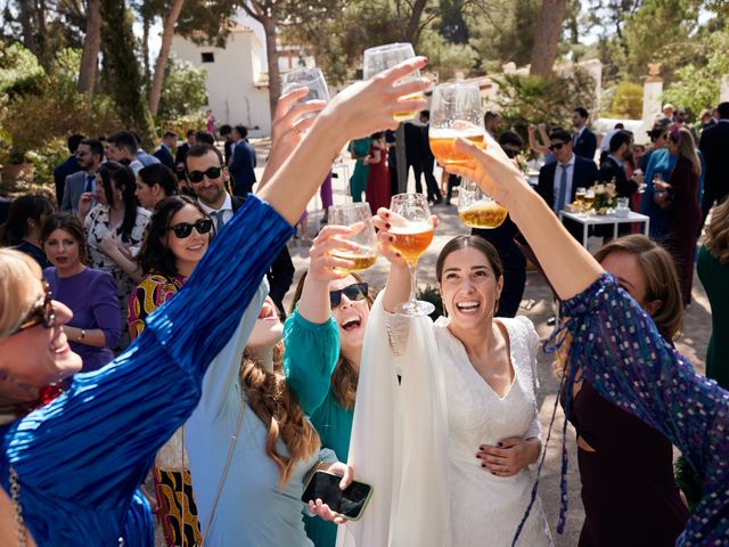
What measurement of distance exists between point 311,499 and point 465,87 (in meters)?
1.43

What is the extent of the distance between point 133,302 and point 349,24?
17.5 metres

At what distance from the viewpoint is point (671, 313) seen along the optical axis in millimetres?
2352

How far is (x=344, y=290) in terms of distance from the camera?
2902 mm

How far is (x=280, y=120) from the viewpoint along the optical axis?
1.81 meters

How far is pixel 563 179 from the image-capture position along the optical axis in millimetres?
8734

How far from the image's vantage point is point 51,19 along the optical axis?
38.2 metres

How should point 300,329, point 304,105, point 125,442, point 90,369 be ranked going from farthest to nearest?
point 90,369 → point 300,329 → point 304,105 → point 125,442

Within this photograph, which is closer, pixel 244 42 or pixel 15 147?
pixel 15 147

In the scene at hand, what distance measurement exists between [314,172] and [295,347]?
47.0 inches

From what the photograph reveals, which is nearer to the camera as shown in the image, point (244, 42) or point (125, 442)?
point (125, 442)

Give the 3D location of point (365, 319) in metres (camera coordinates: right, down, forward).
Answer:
(0.00, 0.20, 2.93)

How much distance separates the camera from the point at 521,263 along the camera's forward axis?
20.2 feet

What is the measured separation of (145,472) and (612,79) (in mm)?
51122

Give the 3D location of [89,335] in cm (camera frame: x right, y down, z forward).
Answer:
(-163, 37, 396)

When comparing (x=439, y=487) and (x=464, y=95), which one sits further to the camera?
(x=439, y=487)

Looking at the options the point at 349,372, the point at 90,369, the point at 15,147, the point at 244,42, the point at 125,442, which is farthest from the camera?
the point at 244,42

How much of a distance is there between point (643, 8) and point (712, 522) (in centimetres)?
4045

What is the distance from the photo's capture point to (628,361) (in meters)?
1.42

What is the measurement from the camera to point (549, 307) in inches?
331

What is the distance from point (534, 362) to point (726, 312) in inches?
51.9

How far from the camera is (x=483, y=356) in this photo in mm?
2758

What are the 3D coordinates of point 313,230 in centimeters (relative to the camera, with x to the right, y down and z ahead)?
(-94, -79, 1243)
